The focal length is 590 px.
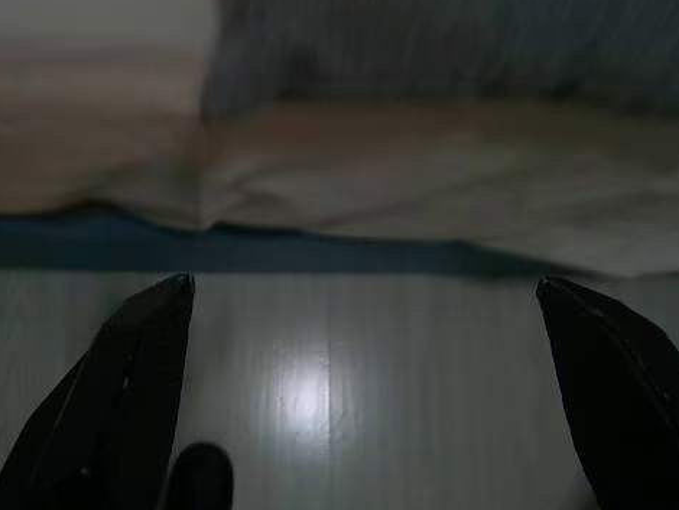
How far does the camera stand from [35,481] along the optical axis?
65 millimetres

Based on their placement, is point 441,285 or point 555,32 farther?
point 441,285

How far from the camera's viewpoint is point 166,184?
1.179 feet

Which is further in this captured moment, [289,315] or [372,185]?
[289,315]

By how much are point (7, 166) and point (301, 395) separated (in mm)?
427

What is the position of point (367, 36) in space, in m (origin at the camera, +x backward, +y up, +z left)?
(-0.194, 0.074, -0.009)

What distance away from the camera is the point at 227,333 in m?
0.659

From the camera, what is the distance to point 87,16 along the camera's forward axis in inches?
9.89

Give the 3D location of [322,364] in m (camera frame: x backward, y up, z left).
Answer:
(-0.678, -0.125, 0.020)

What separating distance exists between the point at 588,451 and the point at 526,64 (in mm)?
161

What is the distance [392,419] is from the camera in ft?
2.235

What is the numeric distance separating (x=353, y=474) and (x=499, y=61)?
0.553 m

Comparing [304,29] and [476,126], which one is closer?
[304,29]

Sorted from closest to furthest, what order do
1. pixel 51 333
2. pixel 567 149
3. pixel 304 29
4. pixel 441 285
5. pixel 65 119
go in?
pixel 304 29
pixel 65 119
pixel 567 149
pixel 51 333
pixel 441 285

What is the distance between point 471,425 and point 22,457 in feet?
2.215

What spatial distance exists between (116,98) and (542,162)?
24.0 cm

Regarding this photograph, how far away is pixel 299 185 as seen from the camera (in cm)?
37.1

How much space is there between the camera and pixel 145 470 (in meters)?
0.083

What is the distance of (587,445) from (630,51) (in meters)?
0.184

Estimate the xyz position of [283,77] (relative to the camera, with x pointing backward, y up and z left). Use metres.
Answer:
(-0.207, 0.064, 0.020)

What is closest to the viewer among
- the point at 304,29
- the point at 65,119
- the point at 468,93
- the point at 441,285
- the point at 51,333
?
the point at 304,29

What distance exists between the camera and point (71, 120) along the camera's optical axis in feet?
0.941

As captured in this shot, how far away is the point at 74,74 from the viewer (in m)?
0.264
